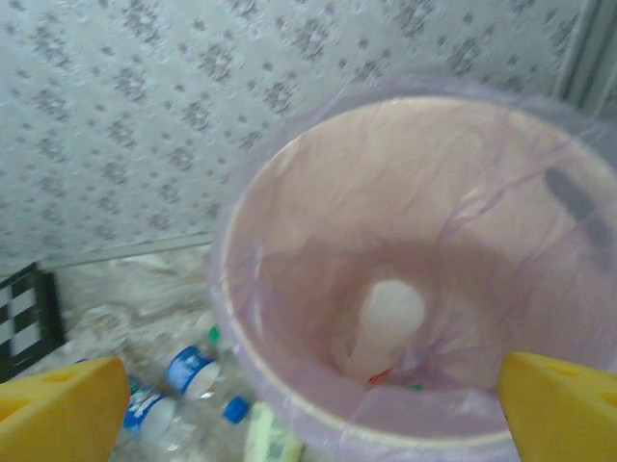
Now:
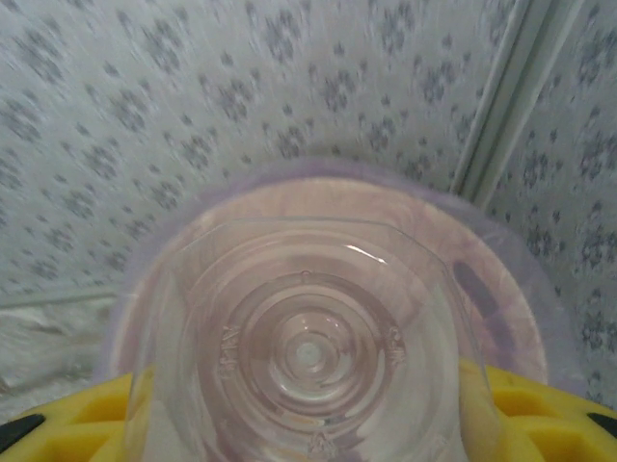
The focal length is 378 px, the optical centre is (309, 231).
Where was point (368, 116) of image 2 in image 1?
[449, 39]
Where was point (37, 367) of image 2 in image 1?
[161, 301]
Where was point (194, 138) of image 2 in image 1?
[275, 84]
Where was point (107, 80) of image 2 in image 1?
[196, 36]
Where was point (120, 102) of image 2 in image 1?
[208, 57]
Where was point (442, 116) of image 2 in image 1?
[534, 27]
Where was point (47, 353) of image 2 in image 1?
[168, 291]
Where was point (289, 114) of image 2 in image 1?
[366, 47]
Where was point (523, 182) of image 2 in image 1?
out of view
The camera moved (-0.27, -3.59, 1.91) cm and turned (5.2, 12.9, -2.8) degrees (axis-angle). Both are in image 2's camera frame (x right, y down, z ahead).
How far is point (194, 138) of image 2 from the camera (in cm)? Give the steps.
Match in image 1: (275, 84)
Lens distortion: small
Corrected for the turn = (275, 84) rotated by (-5.2, -12.9, 2.8) degrees = (195, 113)
Parallax in y = 113 - 138 = -25 px
Pixels from centre = 113 - 231 = -118 px
Depth = (focal length × move down - pixels from centre × move ahead) / parallax = (378 × (-3.59) - (-118) × 1.91) / (-25) = (-1357.02 - (-225.38)) / (-25) = -1131.64 / (-25) = 45.3 cm
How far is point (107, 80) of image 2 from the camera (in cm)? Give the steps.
Match in image 1: (196, 36)
Lens distortion: small
Corrected for the turn = (196, 36) rotated by (-5.2, -12.9, 2.8) degrees = (112, 54)
Parallax in y = 54 - 80 = -26 px
Pixels from centre = 54 - 231 = -177 px
Depth = (focal length × move down - pixels from centre × move ahead) / parallax = (378 × (-3.59) - (-177) × 1.91) / (-26) = (-1357.02 - (-338.07)) / (-26) = -1018.95 / (-26) = 39.2 cm
